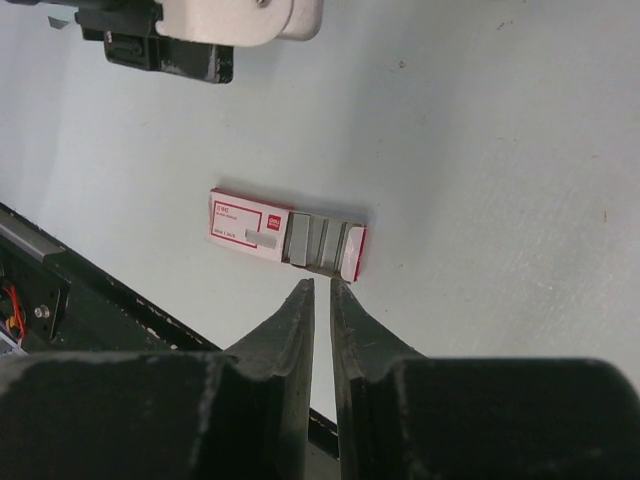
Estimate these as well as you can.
Is it the case that the spot at (x=247, y=213) lies farther from the camera than the spot at (x=490, y=282)? Reply YES or NO. YES
distance camera the spot at (x=556, y=19)
(in centimetres) No need to be exact. 20
Note to self: check how much farther the spot at (x=349, y=220) is from the camera than the spot at (x=284, y=17). (in centimetres) No need to be exact. 14
Report the depth value at the spot at (x=349, y=146). (in centimetres) No need to be exact. 26
Give me the depth of the spot at (x=51, y=56). (in centimetres) No need to be exact. 35
How far apart are the spot at (x=51, y=56) and the spot at (x=349, y=146) in real space, point to point (centimetres)? No need to be exact. 30
